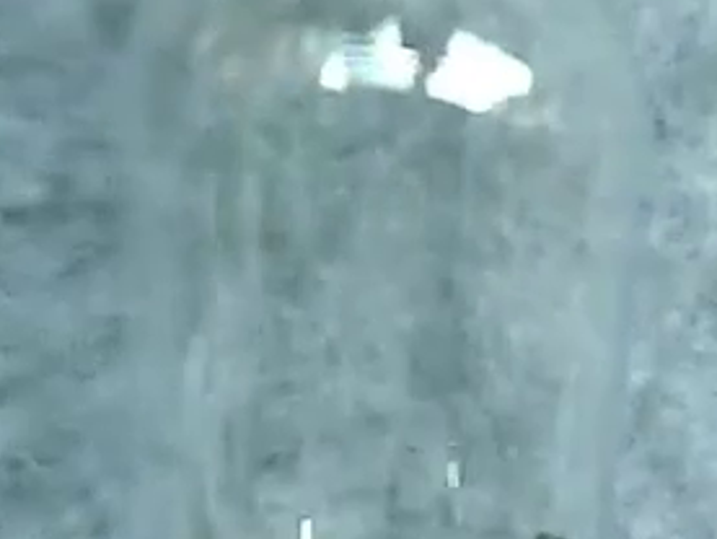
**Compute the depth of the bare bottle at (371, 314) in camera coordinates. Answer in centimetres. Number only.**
11.5

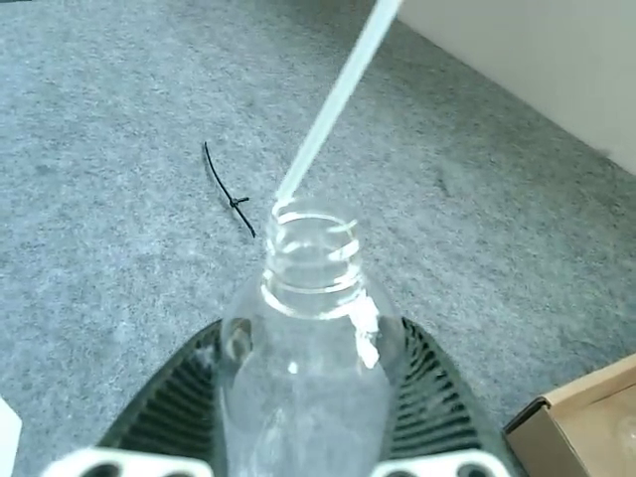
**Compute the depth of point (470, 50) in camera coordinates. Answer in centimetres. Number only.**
52.3

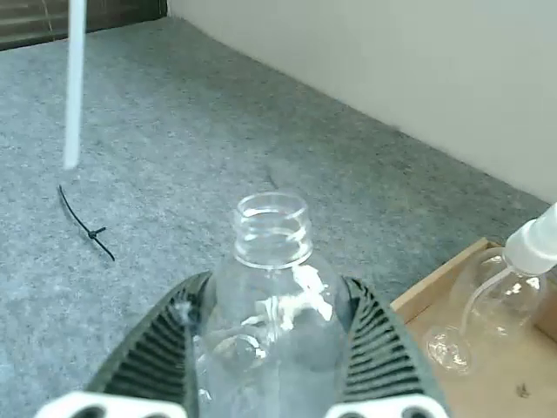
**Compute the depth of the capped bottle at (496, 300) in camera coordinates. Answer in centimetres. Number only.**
21.7

